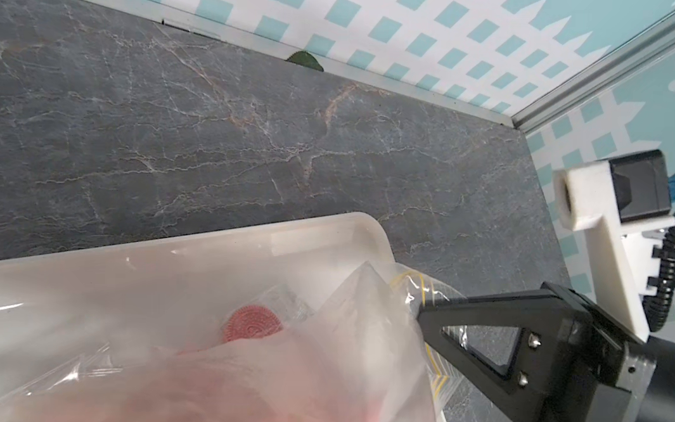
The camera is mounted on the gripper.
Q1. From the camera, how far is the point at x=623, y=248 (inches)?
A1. 8 inches

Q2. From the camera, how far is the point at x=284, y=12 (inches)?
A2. 17 inches

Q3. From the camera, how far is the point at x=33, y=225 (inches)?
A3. 10 inches

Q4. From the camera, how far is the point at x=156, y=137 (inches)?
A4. 13 inches

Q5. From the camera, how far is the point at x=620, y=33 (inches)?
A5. 23 inches

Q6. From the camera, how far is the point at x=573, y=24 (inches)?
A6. 22 inches

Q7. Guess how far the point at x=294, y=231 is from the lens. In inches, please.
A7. 14 inches

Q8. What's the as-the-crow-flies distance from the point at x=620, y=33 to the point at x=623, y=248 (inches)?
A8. 20 inches

